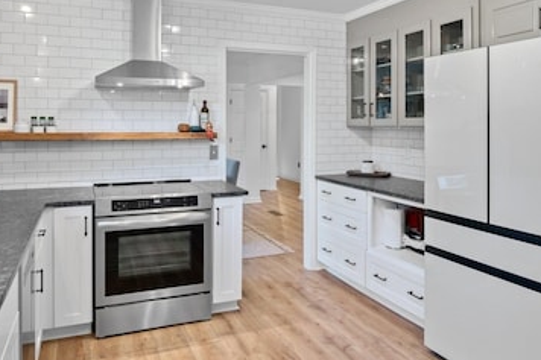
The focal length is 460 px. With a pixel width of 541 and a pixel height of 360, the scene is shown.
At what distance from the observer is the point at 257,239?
18.2 ft

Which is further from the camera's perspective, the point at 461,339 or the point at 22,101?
the point at 22,101

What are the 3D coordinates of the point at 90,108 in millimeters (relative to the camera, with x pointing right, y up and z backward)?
(-1410, 569, -3543)

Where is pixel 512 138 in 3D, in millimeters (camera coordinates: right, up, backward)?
(1190, 208, -2239)

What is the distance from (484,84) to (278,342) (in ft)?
6.54

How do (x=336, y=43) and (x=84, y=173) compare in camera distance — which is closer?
(x=84, y=173)

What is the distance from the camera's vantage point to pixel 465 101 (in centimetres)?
248

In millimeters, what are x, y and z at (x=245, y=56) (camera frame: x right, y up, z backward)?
(-383, 1890, -6804)

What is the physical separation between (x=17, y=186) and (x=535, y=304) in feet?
11.0

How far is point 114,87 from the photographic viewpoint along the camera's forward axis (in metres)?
3.46

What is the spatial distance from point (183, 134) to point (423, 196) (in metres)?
1.88

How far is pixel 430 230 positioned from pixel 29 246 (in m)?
2.19

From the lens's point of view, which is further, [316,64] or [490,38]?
[316,64]

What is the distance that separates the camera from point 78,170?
11.7 feet

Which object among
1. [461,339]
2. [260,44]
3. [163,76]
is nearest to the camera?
[461,339]

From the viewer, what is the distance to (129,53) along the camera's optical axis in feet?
11.8

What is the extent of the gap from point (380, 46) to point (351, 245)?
174 centimetres

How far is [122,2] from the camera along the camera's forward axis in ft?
11.6

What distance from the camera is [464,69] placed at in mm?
2472

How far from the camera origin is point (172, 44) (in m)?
3.71

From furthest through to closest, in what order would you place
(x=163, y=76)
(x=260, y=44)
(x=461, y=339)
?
(x=260, y=44) → (x=163, y=76) → (x=461, y=339)

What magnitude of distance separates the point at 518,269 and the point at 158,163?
2.66 m

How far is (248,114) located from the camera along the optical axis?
26.7 feet
